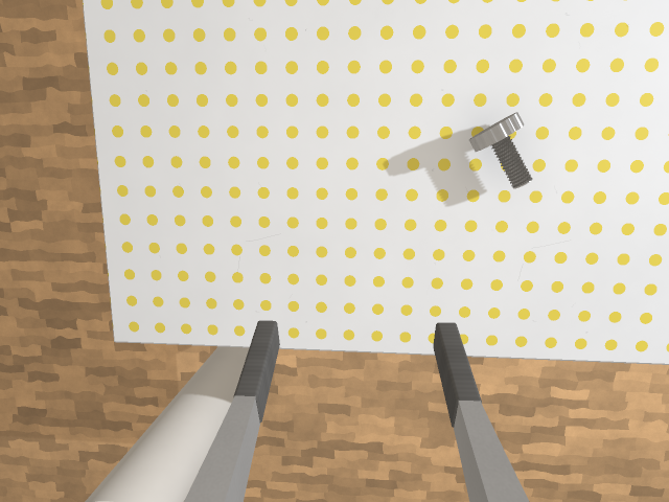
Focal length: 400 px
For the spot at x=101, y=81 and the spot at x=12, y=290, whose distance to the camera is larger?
spot at x=12, y=290
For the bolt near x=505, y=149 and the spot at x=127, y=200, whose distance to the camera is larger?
spot at x=127, y=200
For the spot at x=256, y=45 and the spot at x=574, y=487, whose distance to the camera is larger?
spot at x=574, y=487
